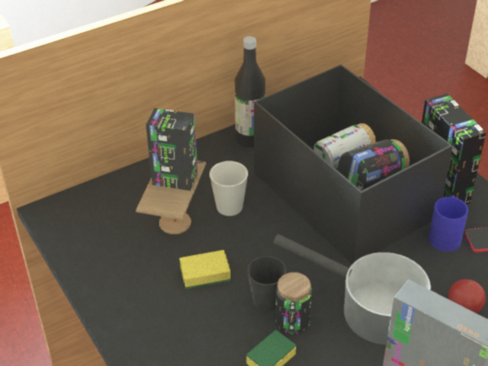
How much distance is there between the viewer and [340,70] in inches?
84.14

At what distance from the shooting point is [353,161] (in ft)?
6.238

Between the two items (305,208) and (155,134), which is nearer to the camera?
(155,134)

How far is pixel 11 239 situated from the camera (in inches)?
129.68

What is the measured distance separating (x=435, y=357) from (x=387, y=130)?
700 mm

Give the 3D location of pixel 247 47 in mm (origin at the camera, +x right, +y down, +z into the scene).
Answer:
(8, -320, 2067)

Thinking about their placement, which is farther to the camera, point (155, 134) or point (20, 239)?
point (20, 239)

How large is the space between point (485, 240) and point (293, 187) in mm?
449

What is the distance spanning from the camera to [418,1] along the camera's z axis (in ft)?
14.883

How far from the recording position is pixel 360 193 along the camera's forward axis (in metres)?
1.795

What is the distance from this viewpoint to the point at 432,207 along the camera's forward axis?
200.2 centimetres

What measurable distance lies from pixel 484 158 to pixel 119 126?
6.504 ft

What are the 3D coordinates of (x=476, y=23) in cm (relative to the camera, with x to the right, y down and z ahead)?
(104.8, -72.1, 394.7)

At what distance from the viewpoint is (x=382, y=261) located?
1.851m

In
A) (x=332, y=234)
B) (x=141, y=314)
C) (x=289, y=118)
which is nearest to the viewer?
(x=141, y=314)

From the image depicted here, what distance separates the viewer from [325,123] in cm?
222.1

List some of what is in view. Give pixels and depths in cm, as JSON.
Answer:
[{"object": "jar", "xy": [293, 303], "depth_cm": 172.9}, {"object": "sponge", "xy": [271, 351], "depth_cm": 173.2}]

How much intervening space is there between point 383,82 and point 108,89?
221.5 centimetres
